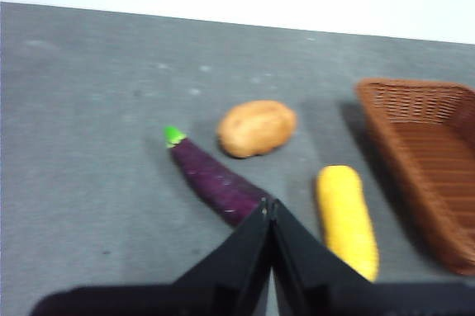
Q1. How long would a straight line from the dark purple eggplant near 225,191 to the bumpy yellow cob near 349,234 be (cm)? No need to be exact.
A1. 12

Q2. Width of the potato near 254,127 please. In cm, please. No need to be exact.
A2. 6

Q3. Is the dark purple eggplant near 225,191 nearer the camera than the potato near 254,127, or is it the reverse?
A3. dark purple eggplant

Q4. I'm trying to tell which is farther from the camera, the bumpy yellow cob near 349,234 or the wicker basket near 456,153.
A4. wicker basket

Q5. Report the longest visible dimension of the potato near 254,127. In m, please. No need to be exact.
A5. 0.09

